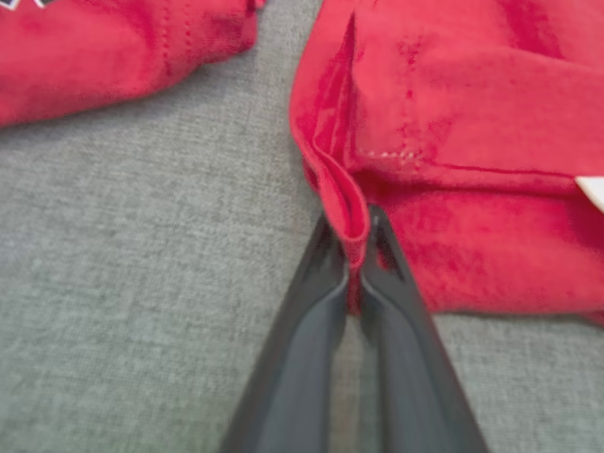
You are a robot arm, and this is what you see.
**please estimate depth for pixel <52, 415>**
3.0 in

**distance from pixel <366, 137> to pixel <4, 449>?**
3.4 in

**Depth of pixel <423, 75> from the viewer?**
4.0 in

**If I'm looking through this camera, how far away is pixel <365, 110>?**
3.7 in

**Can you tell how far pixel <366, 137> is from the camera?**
3.6 in

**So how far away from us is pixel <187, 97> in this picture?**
4.3 in

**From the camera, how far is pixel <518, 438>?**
3.2 in

